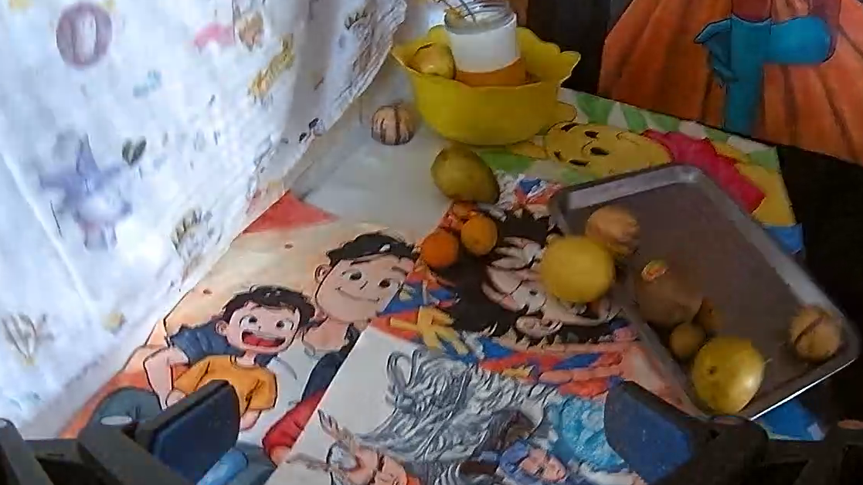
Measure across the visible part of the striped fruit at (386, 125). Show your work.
True span ≈ 5.7 cm
Edge pixels: (370, 129), (417, 119)
Apparent span = √((417 - 370)² + (129 - 119)²) = 48 px
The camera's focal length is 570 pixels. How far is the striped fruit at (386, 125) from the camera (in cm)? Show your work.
Distance from the camera = focal length · true span / apparent span = 570 · 5.7 / 48 = 67.7 cm
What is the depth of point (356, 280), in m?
0.494
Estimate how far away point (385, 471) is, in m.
0.345
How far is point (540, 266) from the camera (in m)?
0.467
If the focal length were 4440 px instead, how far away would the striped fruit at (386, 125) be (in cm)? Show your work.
Distance from the camera = focal length · true span / apparent span = 4440 · 5.7 / 48 = 527.2 cm
